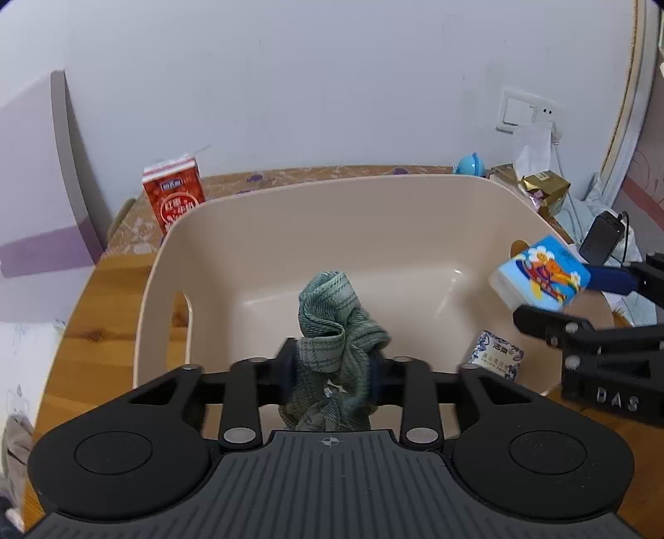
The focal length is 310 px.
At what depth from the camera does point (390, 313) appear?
293mm

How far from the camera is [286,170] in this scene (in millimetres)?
512

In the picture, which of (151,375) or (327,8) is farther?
(327,8)

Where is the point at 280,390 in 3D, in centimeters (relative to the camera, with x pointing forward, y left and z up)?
(9.5, 1.7, -3.8)

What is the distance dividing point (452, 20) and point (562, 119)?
323 millimetres

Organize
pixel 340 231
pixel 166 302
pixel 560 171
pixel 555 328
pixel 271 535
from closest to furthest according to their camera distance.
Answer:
1. pixel 271 535
2. pixel 555 328
3. pixel 166 302
4. pixel 340 231
5. pixel 560 171

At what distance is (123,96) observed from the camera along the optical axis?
1.208 feet

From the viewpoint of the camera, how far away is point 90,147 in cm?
41.4

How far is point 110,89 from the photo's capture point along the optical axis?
351mm

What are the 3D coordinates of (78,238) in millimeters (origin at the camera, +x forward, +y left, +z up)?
(429, 470, 64)

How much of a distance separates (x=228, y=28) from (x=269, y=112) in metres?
0.160

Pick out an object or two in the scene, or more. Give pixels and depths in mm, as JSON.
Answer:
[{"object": "red milk carton", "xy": [174, 199], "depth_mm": 271}, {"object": "tissue pack", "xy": [539, 277], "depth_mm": 160}, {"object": "wooden table", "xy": [83, 324], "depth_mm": 281}, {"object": "crumpled green checked cloth", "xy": [338, 328], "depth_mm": 124}, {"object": "blue-and-white patterned packet", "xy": [495, 358], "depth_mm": 232}, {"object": "beige plastic bin", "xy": [291, 216], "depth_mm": 257}]

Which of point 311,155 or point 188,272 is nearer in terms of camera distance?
point 188,272

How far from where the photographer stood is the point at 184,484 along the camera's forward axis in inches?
1.68

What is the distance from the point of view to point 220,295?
0.277 m

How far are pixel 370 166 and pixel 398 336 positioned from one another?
0.348m

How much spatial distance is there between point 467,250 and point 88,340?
0.436 metres

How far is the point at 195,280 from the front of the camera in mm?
235
